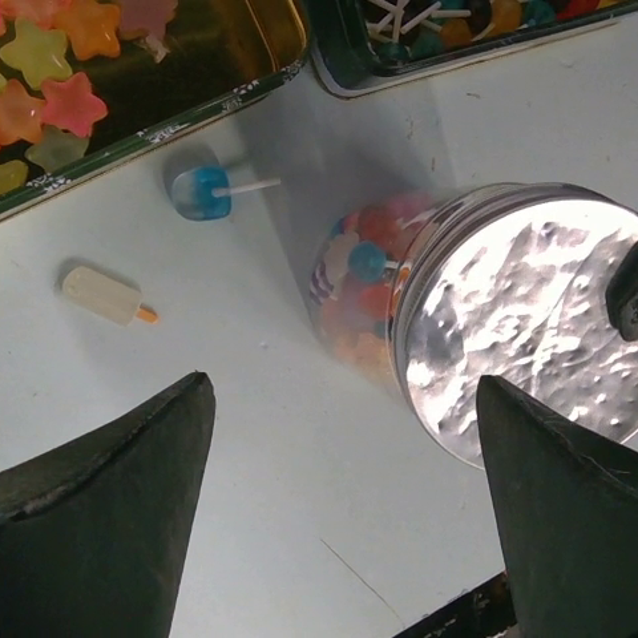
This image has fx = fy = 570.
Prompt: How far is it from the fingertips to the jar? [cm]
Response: 4

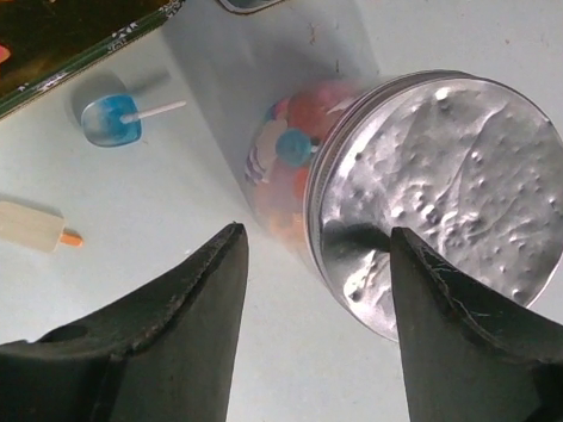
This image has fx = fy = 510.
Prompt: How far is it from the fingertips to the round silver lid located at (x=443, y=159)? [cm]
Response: 4

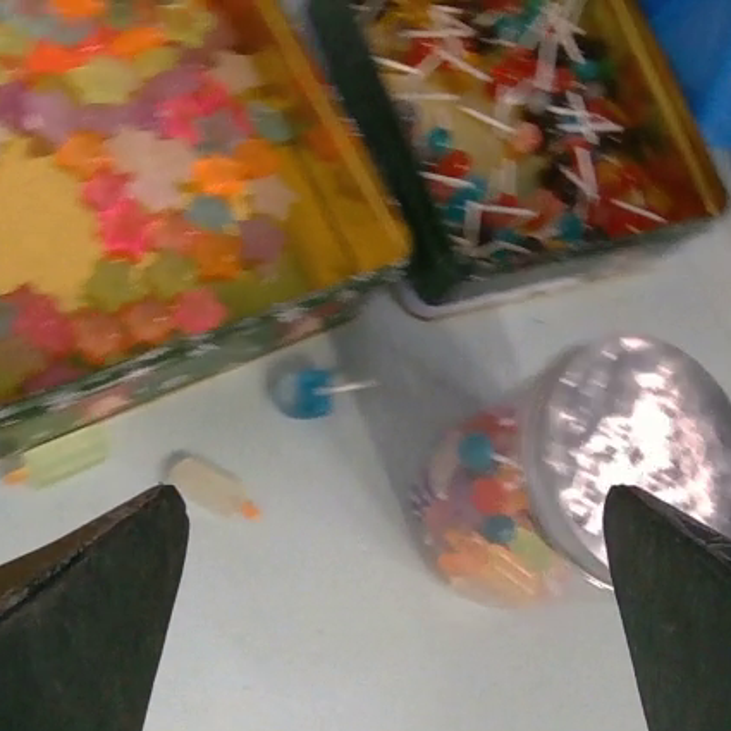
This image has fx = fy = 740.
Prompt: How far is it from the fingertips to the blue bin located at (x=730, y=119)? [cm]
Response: 35

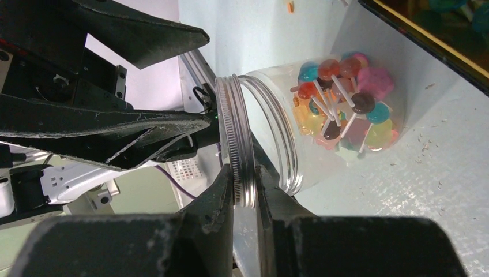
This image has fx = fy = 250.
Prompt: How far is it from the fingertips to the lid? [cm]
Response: 3

